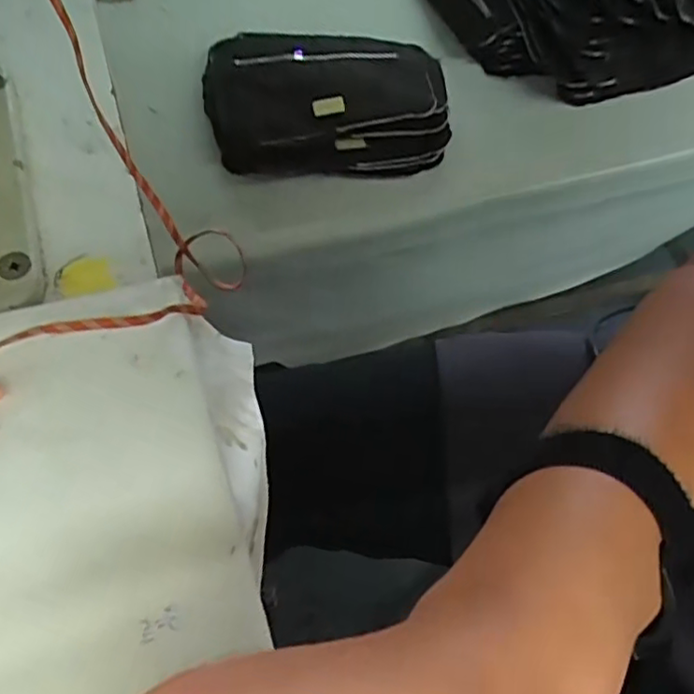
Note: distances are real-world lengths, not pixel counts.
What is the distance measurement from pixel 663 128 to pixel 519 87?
237 mm

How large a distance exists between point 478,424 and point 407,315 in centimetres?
41.1

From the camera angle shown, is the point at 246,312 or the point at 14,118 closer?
the point at 14,118

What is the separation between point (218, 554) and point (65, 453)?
0.07 metres

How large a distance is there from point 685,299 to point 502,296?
0.56 m

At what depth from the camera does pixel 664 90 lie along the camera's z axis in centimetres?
69.4

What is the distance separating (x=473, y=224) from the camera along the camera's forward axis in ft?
2.10

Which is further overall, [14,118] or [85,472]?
[14,118]

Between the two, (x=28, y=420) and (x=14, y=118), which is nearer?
(x=28, y=420)

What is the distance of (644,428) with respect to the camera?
0.853ft

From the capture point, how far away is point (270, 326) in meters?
0.73

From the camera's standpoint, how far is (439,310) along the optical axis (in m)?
0.81

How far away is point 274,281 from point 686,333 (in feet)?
1.43

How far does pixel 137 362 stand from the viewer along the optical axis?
0.28 metres

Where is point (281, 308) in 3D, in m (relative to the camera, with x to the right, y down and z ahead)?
(-0.070, -0.041, 0.696)

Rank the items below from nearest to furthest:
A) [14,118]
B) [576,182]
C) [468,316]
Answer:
[14,118] → [576,182] → [468,316]

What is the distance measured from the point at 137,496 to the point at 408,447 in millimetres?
195

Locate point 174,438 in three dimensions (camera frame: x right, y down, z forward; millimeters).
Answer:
(-72, 38, 273)

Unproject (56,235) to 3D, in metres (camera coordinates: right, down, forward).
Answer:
(-0.148, -0.057, 0.333)

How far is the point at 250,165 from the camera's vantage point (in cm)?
58.0

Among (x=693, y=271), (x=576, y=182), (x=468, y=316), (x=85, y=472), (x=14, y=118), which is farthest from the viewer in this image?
(x=468, y=316)

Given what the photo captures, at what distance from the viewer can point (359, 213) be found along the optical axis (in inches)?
23.64

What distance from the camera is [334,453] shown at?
419 mm
